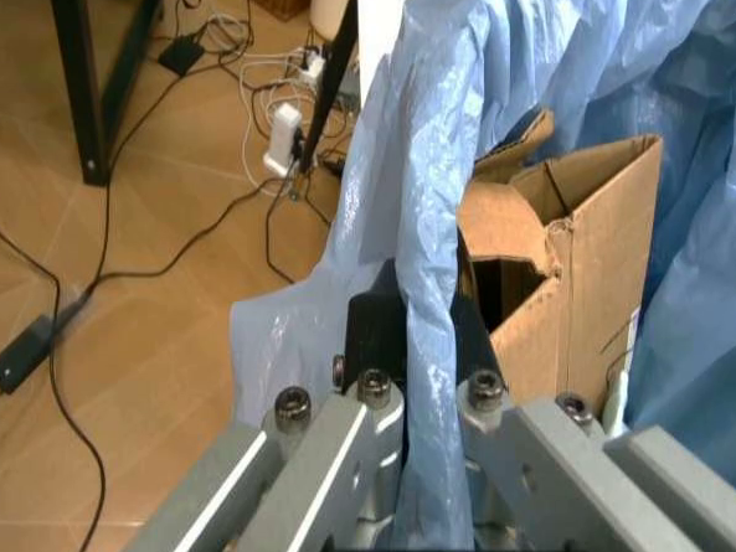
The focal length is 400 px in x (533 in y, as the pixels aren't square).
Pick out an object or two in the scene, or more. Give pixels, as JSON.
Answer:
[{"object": "liner", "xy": [431, 269]}]

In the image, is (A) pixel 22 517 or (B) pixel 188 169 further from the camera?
(B) pixel 188 169

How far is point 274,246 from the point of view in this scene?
47.57 inches

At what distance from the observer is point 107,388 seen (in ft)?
2.867

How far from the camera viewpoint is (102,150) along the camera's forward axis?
1.052 metres

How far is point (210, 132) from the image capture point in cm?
135.2

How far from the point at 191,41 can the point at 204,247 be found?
2.492 ft

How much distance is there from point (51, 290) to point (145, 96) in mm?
614

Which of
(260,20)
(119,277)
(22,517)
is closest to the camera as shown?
(22,517)

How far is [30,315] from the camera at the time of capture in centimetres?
89.6

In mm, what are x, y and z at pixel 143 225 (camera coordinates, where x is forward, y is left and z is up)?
(1098, 606, 103)

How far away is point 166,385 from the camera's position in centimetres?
91.7

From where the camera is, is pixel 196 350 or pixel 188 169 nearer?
pixel 196 350

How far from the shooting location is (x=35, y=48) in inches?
50.34

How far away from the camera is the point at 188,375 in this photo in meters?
0.942

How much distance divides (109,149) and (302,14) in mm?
1099

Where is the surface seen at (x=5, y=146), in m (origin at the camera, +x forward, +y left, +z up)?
(1.077, 0.955, 0.255)

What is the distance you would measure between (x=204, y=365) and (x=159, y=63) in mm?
920
